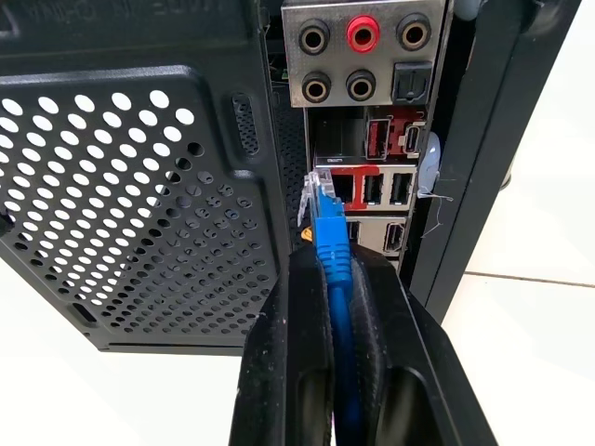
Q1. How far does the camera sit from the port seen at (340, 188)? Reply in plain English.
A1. The range from the camera to the port seen at (340, 188) is 4.5 in.

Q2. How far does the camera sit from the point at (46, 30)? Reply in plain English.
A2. The range from the camera to the point at (46, 30) is 3.3 in.

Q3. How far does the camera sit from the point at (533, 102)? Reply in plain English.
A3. The range from the camera to the point at (533, 102) is 3.4 in.

